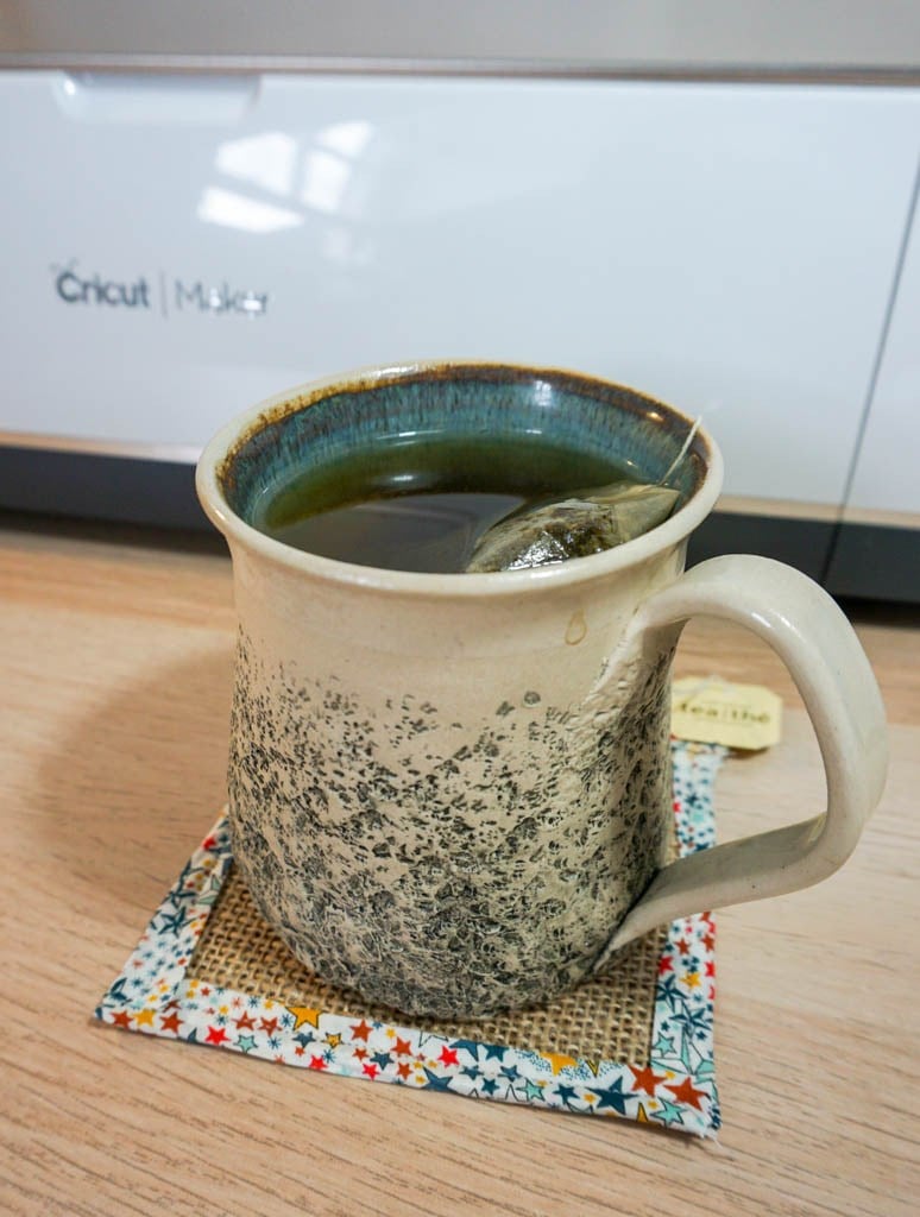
The tea bag paper tag and the mug rim at pixel (454, 578): which one is nearer to the camera?
A: the tea bag paper tag
B: the mug rim
B
How far into the scene is the ceramic mug, counting from the camera?
A: 23 centimeters
B: 36 centimeters
A
I'd like to know which is nearer the camera: pixel (446, 459) or the tea bag.
A: the tea bag
B: pixel (446, 459)
A
camera to the burlap mug mat at pixel (491, 1055) distance pls
A: 26 centimeters
B: 14 centimeters
A
the camera and pixel (566, 878) more than 50 centimeters apart?
A: No
B: Yes
A
the depth at pixel (558, 758)?
A: 63 centimeters
B: 39 centimeters
C: 23 centimeters
D: 104 centimeters
C
What's the distance from my viewpoint to pixel (887, 647)?
A: 39 centimeters
B: 59 centimeters
A
